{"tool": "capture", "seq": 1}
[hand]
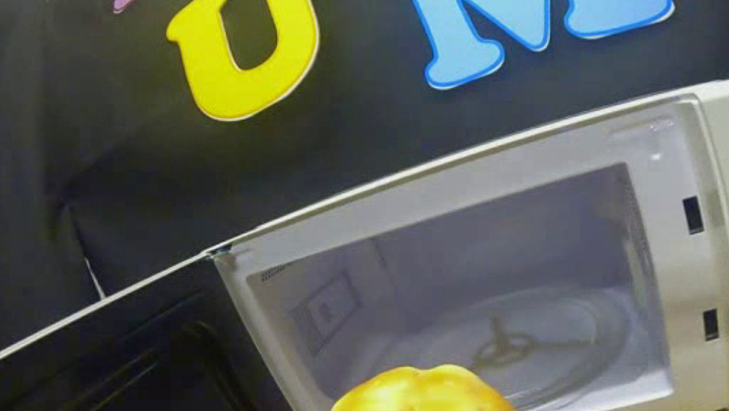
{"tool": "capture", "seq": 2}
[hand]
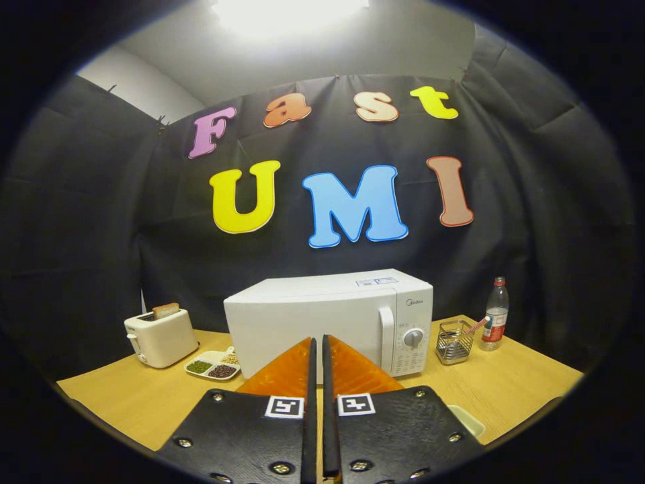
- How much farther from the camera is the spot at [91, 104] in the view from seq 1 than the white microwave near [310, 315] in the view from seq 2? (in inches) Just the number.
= 19
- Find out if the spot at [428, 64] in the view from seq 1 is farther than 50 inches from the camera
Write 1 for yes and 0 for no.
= 0
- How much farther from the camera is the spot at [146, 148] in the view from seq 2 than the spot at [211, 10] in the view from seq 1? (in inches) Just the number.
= 4
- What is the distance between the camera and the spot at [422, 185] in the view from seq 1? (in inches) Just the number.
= 9
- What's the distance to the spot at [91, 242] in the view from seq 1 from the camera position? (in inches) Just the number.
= 35
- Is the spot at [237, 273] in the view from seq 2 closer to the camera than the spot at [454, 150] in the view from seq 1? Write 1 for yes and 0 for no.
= 0
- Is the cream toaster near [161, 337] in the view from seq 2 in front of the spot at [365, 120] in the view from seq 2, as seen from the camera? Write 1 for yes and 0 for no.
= 1
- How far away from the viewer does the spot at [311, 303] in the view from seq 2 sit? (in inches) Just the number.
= 15
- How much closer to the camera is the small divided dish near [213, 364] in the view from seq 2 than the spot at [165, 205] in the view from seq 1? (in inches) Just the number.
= 14
